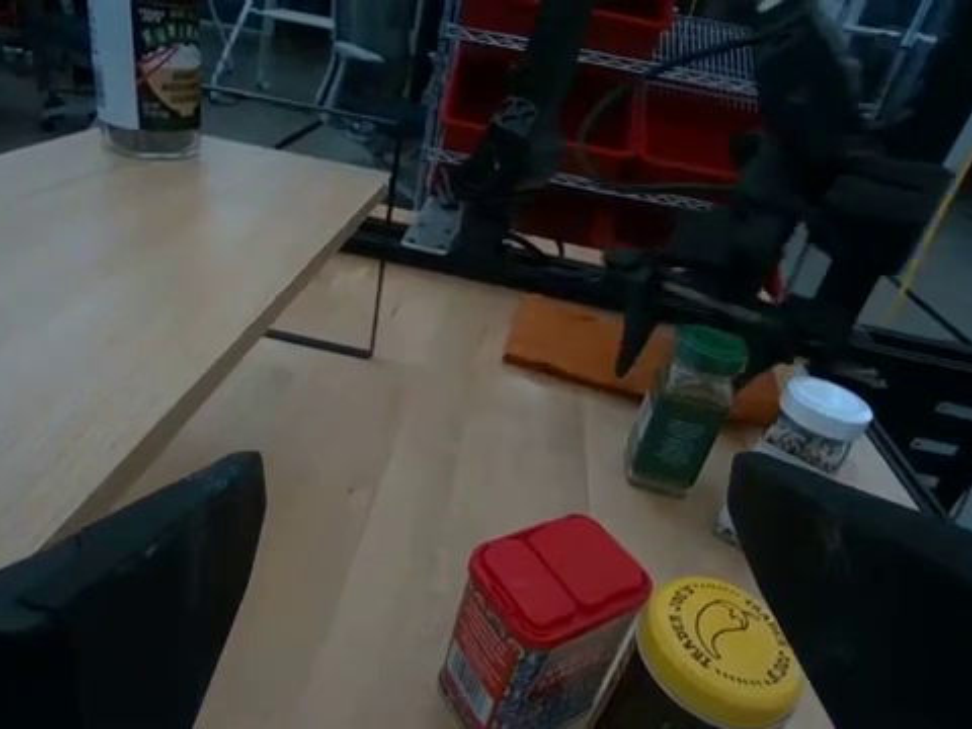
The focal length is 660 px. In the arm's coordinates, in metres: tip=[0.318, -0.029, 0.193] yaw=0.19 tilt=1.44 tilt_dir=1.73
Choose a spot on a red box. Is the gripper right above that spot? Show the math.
Red box: at (555, 594)
Spot straight below the gripper: (439, 692)
Gap right in the picture ~ 0.053 m
Gap up in the picture ~ 0.087 m
Picture right, in the arm's axes = (cos(yaw), sin(yaw)) = (cos(0.19), sin(0.19)) = (0.982, 0.189)
Picture up, in the arm's axes = (-sin(yaw), cos(yaw)) = (-0.189, 0.982)
Move = gap right * picture right + gap up * picture up = 0.053 * (0.982, 0.189) + 0.087 * (-0.189, 0.982) = (0.036, 0.095) m
Goal = tip + move = (0.318, -0.029) + (0.036, 0.095) = (0.354, 0.066) m
Length of the move = sqrt(0.036**2 + 0.095**2) = 0.102 m
Lined up (within 0.02 m)? 0.102 >= 0.02, so no
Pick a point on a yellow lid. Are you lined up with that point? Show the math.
Yellow lid: at (713, 646)
Spot straight below the gripper: (439, 692)
Gap right in the picture ~ 0.091 m
Gap up in the picture ~ 0.050 m
Picture right, in the arm's axes = (cos(yaw), sin(yaw)) = (cos(0.19), sin(0.19)) = (0.982, 0.189)
Picture up, in the arm's axes = (-sin(yaw), cos(yaw)) = (-0.189, 0.982)
Move = gap right * picture right + gap up * picture up = 0.091 * (0.982, 0.189) + 0.050 * (-0.189, 0.982) = (0.080, 0.066) m
Goal = tip + move = (0.318, -0.029) + (0.080, 0.066) = (0.398, 0.037) m
Length of the move = sqrt(0.080**2 + 0.066**2) = 0.104 m
Lined up (within 0.02 m)? 0.104 >= 0.02, so no
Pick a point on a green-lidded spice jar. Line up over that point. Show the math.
Green-lidded spice jar: at (687, 403)
Spot straight below the gripper: (439, 692)
Gap right in the picture ~ 0.162 m
Gap up in the picture ~ 0.255 m
Picture right, in the arm's axes = (cos(yaw), sin(yaw)) = (cos(0.19), sin(0.19)) = (0.982, 0.189)
Picture up, in the arm's axes = (-sin(yaw), cos(yaw)) = (-0.189, 0.982)
Move = gap right * picture right + gap up * picture up = 0.162 * (0.982, 0.189) + 0.255 * (-0.189, 0.982) = (0.111, 0.281) m
Goal = tip + move = (0.318, -0.029) + (0.111, 0.281) = (0.429, 0.252) m
Length of the move = sqrt(0.111**2 + 0.281**2) = 0.302 m
Already lined up (within 0.02 m)? 0.302 >= 0.02, so no
